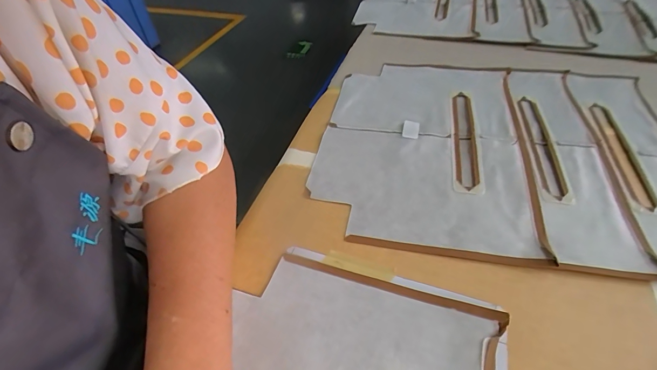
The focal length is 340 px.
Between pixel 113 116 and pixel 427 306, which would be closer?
pixel 113 116

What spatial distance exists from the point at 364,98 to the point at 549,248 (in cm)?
29.9

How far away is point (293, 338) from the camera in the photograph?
0.269 meters

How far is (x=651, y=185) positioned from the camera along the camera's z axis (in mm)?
350

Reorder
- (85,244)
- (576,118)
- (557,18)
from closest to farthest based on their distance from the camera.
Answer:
(85,244)
(576,118)
(557,18)

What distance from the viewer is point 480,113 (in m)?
0.457

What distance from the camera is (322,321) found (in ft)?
0.907

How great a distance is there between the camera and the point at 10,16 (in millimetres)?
164

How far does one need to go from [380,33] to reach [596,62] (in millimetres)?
349

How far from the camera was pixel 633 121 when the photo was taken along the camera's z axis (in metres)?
0.445

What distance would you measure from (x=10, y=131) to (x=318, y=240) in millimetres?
233

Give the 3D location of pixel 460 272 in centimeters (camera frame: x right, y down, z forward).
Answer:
(11.6, 7.7, 30.1)

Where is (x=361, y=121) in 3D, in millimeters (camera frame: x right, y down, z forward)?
(44, -86, 459)

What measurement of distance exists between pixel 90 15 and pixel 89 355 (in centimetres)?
21.6

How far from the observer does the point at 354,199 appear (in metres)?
0.361

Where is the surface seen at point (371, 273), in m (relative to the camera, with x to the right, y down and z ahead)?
(0.038, 0.079, 0.305)

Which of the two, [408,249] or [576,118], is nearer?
[408,249]

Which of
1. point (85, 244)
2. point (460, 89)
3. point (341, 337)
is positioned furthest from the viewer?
point (460, 89)

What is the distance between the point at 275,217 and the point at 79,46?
0.695 feet

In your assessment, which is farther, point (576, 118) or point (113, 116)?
point (576, 118)

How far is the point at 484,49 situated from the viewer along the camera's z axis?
1.876 ft

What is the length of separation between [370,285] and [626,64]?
542 millimetres

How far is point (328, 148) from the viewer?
0.420 m
